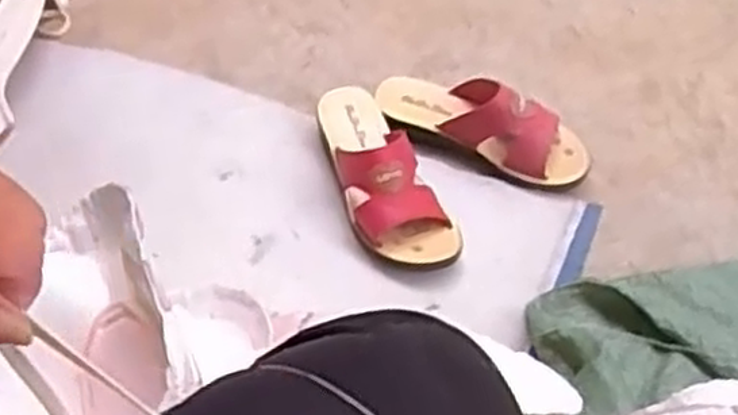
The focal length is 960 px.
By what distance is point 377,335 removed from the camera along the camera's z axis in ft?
1.236

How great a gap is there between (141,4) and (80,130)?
21.5 cm

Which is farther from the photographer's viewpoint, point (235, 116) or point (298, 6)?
point (298, 6)

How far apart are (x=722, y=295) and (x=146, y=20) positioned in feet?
2.318

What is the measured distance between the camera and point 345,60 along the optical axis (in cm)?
108.3

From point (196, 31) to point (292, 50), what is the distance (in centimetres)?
11.5

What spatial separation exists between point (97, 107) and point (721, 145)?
2.200 ft

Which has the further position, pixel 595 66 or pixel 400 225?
pixel 595 66

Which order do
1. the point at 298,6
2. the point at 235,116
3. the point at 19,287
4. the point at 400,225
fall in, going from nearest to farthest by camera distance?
the point at 19,287
the point at 400,225
the point at 235,116
the point at 298,6

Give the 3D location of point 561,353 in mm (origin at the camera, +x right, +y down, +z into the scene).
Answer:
(165, 125, 820)

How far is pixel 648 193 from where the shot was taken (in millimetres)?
993

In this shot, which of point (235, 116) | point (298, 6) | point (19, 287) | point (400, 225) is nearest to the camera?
point (19, 287)

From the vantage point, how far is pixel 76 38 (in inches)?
44.23

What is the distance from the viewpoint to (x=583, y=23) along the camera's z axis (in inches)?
45.13

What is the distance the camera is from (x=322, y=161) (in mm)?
988

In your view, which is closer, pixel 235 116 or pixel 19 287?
pixel 19 287

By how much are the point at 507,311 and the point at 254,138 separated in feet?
1.067

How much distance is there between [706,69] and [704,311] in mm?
337

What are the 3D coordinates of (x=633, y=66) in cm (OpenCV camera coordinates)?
(30.3, -16.1, 110.4)

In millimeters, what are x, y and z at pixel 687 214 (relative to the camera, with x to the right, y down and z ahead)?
(323, 7, 973)

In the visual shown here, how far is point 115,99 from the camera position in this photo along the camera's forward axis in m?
1.046

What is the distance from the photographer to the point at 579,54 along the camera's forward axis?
111.3 cm

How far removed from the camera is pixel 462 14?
3.775 feet
